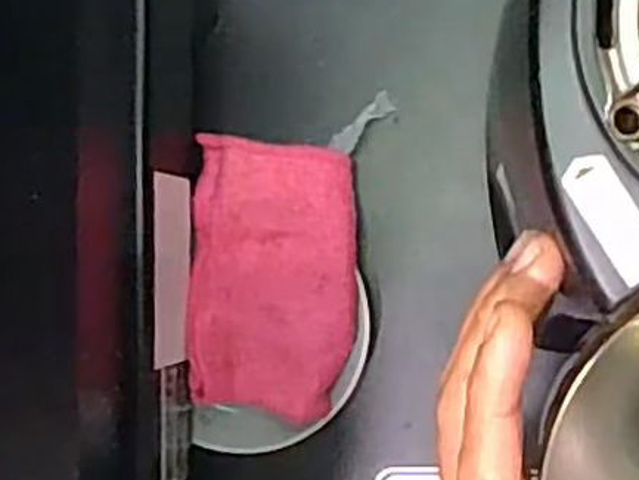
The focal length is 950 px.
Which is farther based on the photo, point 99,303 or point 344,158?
point 344,158

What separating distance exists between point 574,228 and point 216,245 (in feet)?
0.95

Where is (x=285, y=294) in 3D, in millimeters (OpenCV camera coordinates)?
(-17, 28, 489)

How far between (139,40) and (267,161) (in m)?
0.09

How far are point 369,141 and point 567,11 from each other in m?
0.29

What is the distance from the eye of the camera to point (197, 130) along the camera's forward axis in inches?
19.98

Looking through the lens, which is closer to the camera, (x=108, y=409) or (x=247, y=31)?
(x=108, y=409)

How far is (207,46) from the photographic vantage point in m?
0.51

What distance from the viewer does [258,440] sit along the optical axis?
0.50m

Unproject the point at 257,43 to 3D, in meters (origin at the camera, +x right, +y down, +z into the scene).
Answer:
(-0.032, -0.104, 0.525)

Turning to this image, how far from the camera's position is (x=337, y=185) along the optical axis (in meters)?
0.49

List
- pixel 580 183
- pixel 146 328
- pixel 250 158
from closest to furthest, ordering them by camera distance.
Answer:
pixel 580 183 < pixel 146 328 < pixel 250 158

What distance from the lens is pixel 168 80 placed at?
18.52 inches

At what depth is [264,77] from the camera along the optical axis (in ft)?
1.74

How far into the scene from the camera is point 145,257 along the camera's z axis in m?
0.44

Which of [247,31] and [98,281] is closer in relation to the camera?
[98,281]

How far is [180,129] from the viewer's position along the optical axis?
0.49m

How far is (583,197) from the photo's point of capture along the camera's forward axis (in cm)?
22.6

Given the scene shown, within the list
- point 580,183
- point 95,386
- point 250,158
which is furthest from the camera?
point 250,158

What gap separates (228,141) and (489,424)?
286mm

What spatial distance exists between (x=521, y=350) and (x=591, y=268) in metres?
0.03

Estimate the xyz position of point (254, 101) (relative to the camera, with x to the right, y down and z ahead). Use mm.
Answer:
(-34, -74, 530)

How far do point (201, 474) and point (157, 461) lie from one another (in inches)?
2.68
